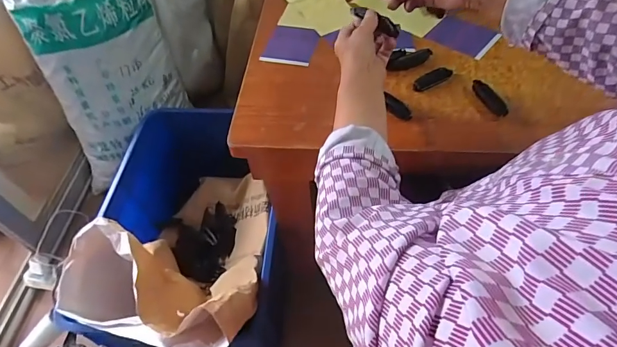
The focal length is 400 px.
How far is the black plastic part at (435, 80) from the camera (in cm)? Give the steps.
Endpoints: (412, 88), (452, 69)
True span ≈ 7.3 cm
Span in the image = √((452 − 412)² + (88 − 69)²) = 44 px
Depth = focal length × true span ÷ span in the image = 400 × 7.3 ÷ 44 = 66.4 cm
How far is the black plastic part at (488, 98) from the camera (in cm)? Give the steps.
Endpoints: (473, 80), (505, 116)
True span ≈ 7.6 cm
Span in the image = √((505 − 473)² + (116 − 80)²) = 48 px
Depth = focal length × true span ÷ span in the image = 400 × 7.6 ÷ 48 = 63.3 cm
